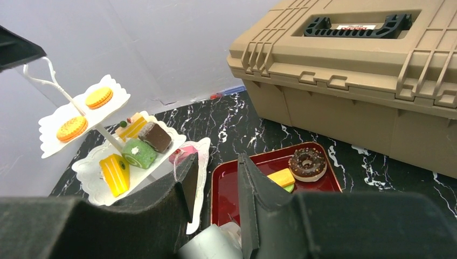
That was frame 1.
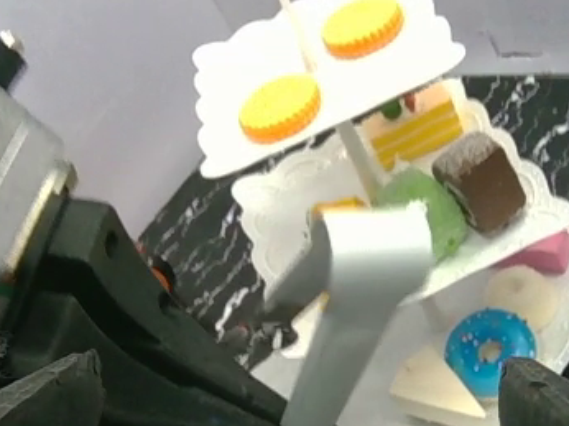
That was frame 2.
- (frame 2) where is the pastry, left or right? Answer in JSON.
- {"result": "right"}
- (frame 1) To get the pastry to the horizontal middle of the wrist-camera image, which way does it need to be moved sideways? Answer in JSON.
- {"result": "right"}
